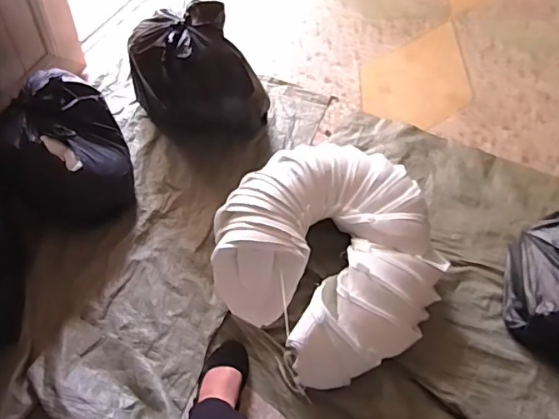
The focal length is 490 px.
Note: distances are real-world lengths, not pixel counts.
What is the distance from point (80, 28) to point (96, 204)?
963 millimetres

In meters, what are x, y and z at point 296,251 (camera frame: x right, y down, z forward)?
(0.027, 0.092, 1.102)

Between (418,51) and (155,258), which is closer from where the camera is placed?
(155,258)

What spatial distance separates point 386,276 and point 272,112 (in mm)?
716

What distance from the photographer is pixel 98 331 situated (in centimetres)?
103.8

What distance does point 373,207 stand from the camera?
116.5 cm

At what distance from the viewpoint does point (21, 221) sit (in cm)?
106.1

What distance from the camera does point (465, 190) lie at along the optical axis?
1.413 meters

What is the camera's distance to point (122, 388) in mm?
964

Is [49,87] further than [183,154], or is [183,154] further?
[183,154]

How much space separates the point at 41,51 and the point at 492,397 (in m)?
1.460

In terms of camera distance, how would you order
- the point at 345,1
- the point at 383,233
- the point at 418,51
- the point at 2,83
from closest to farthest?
1. the point at 383,233
2. the point at 2,83
3. the point at 418,51
4. the point at 345,1

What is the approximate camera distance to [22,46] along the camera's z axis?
4.418 feet

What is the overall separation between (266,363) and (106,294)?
0.397 m

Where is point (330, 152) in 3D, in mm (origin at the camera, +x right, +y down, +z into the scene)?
(106, -132, 1227)

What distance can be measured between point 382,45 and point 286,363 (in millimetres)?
1218

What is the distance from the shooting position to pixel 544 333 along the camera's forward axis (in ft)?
3.624

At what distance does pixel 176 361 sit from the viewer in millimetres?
1028

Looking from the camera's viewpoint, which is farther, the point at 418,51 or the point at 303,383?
the point at 418,51

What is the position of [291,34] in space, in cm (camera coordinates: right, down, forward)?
(2.3, -61.5, 183.5)

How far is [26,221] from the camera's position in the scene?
1.068 metres

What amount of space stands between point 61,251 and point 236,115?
0.566 metres

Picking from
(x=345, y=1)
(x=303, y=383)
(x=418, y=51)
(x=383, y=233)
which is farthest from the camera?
(x=345, y=1)
